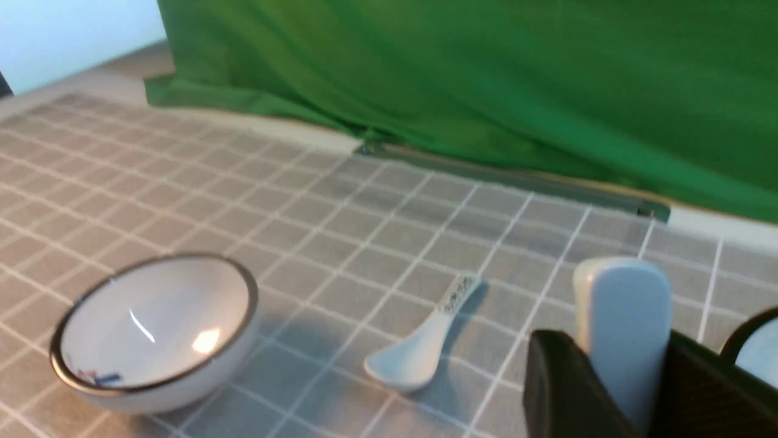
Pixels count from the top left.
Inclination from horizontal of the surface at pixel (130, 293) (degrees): 44
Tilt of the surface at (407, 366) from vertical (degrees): 84
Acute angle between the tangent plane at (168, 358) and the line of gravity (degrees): 84
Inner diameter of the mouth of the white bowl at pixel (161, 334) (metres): 0.103
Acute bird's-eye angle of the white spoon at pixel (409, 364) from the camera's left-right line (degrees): 50
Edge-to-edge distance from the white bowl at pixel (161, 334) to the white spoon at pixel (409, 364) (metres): 0.061
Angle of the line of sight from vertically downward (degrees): 55
